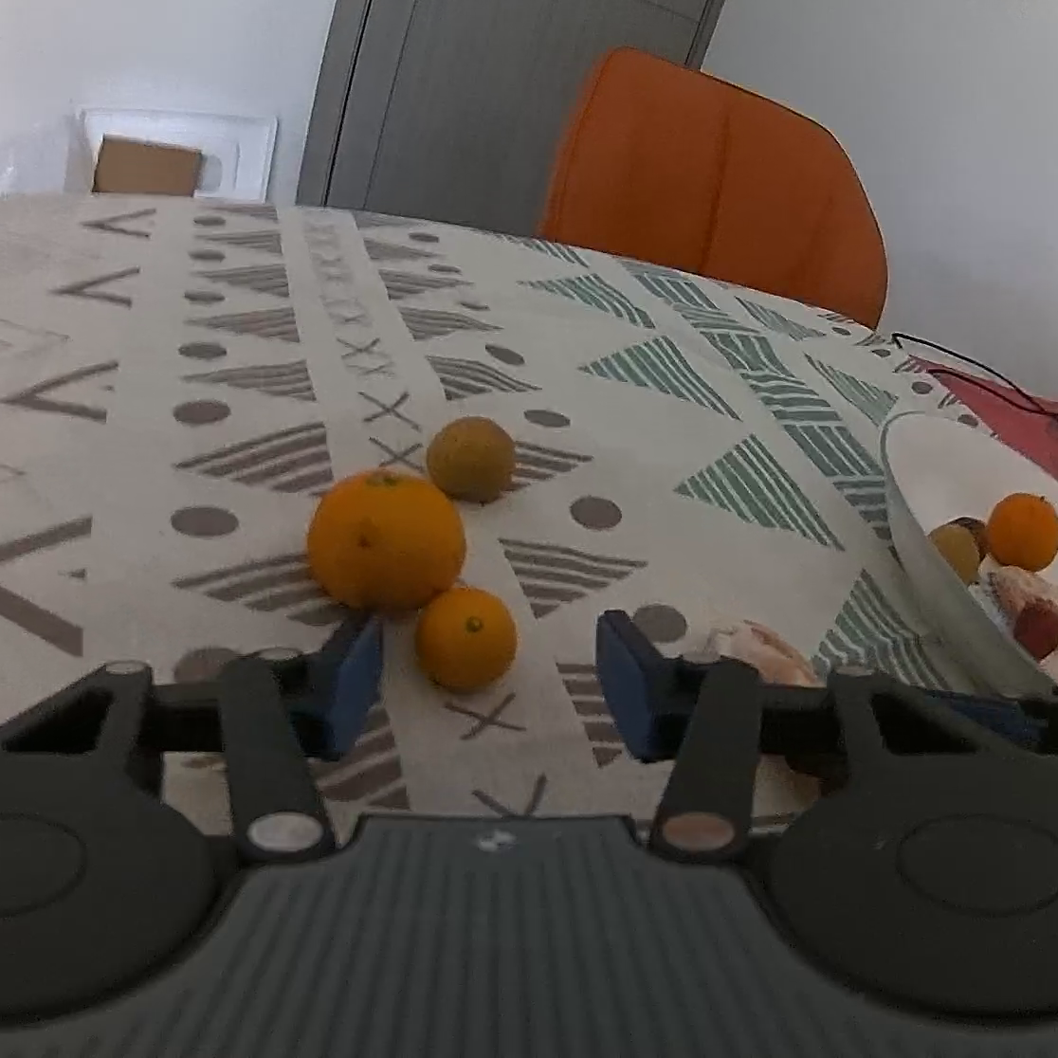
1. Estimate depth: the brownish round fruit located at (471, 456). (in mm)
214
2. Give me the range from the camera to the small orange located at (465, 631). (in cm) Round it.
16
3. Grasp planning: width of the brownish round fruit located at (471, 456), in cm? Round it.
3
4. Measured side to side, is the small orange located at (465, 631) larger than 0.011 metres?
yes
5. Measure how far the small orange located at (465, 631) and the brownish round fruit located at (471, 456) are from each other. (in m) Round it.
0.07
